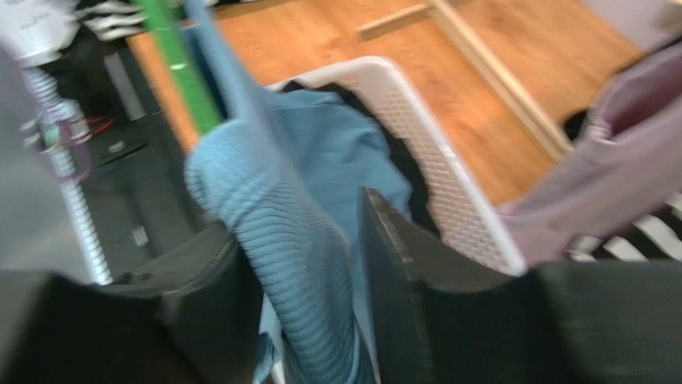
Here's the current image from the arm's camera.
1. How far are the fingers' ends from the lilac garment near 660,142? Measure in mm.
237
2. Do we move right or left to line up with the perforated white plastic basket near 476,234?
right
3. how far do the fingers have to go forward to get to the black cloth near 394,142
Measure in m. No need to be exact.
0.25
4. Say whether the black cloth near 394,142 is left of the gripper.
no
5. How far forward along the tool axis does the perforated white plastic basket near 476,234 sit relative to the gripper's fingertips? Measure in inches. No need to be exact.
6
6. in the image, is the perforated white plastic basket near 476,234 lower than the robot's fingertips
yes
